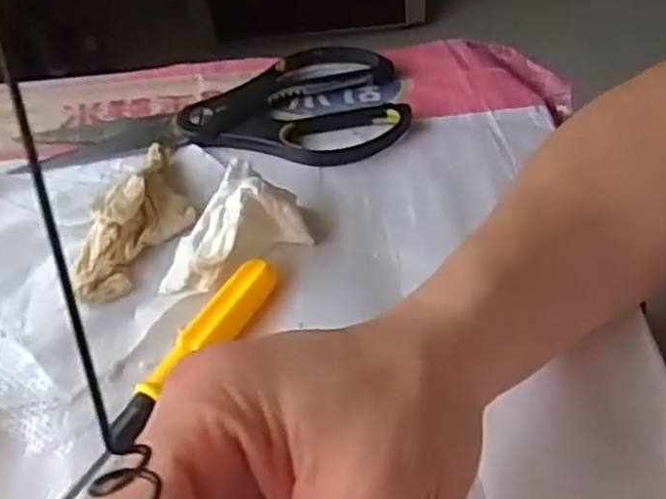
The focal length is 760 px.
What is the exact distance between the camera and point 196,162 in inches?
17.35

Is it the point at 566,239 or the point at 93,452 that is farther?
the point at 93,452

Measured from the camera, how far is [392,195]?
1.350 ft

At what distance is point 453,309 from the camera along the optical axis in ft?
0.772

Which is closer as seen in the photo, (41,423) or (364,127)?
(41,423)

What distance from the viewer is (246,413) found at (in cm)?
19.5

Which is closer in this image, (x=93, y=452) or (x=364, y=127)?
(x=93, y=452)

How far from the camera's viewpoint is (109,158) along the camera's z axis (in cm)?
44.4

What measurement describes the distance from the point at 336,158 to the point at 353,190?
0.026 meters

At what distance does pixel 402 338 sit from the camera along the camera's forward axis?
22.2 centimetres

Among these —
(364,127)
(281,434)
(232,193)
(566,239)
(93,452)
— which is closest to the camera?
(281,434)

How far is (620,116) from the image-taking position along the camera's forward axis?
0.334 meters

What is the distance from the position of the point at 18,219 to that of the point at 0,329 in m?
0.059

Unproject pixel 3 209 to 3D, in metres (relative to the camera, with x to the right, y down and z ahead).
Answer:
(-0.167, -0.023, 0.410)

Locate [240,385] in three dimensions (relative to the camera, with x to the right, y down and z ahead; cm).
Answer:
(-2.2, 3.3, 19.8)

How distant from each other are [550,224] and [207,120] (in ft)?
0.785

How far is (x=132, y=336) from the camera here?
36.6 centimetres

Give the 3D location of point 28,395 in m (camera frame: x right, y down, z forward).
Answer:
(-0.129, 0.060, 0.354)

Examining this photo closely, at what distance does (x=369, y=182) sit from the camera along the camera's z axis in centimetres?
41.9

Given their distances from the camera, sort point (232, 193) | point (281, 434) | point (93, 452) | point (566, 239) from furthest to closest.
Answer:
point (232, 193)
point (93, 452)
point (566, 239)
point (281, 434)

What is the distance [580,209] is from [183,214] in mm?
207

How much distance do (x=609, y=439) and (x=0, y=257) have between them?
29.9 cm

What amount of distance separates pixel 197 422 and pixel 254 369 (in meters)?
0.019
